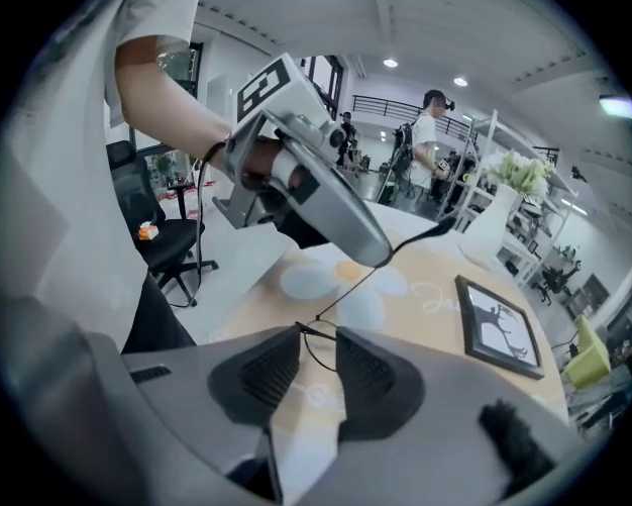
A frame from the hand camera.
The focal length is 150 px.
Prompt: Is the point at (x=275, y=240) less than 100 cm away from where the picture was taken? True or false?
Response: false

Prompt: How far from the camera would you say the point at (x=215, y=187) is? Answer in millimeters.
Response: 1631 mm

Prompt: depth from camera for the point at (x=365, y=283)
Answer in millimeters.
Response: 202 mm

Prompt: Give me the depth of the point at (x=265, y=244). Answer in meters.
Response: 1.428 m

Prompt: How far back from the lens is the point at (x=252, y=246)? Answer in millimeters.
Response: 1387 mm

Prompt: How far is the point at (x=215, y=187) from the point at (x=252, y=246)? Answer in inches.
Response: 41.1 in

